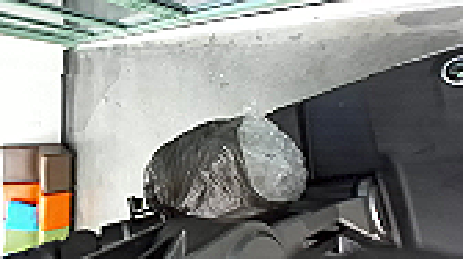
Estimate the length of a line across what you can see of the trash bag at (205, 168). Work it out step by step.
True size: about 34.2 cm
Edge pixels: (147, 168), (301, 168)
Apparent size = 301 - 147 = 154 px
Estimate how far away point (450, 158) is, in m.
0.452
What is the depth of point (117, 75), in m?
2.521
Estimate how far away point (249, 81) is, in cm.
120.2
